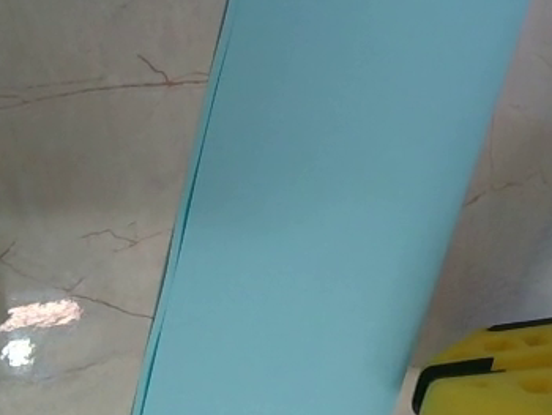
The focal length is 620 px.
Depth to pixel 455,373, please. Around 0.181 meters.
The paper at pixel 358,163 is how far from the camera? Approximately 0.151 meters.
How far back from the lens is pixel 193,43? 0.107 meters from the camera.
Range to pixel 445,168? 0.180 meters from the camera.
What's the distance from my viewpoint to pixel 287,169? It's 0.134 meters away.
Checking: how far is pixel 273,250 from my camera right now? The camera is 0.140 meters from pixel 273,250.
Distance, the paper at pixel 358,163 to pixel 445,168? I'd say 0.041 meters.
